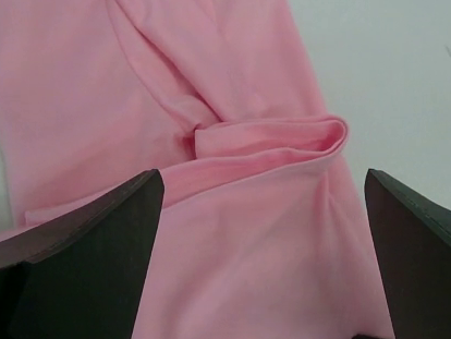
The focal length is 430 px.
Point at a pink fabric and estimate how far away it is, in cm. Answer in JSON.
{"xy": [142, 48], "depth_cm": 30.2}
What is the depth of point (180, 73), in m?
0.306
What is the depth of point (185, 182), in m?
0.284
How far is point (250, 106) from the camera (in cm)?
31.3
